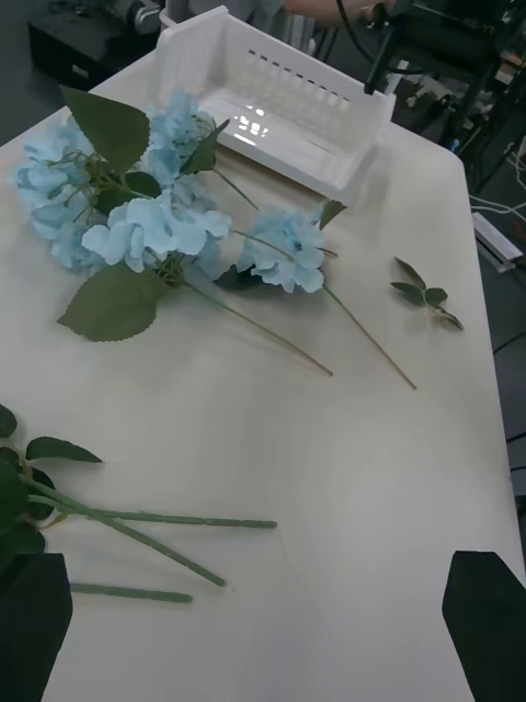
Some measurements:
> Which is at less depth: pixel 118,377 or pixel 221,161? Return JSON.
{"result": "pixel 118,377"}
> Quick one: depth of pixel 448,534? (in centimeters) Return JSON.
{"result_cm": 42.0}
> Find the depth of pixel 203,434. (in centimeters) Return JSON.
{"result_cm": 39.8}
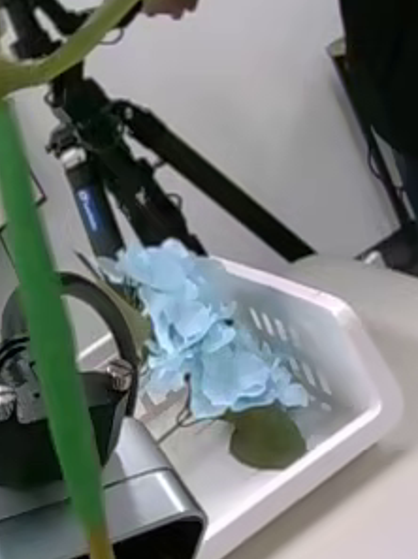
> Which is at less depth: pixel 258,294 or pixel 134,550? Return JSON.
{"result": "pixel 134,550"}
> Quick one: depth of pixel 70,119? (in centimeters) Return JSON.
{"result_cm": 85.3}
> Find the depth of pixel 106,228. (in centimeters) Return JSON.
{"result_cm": 97.2}
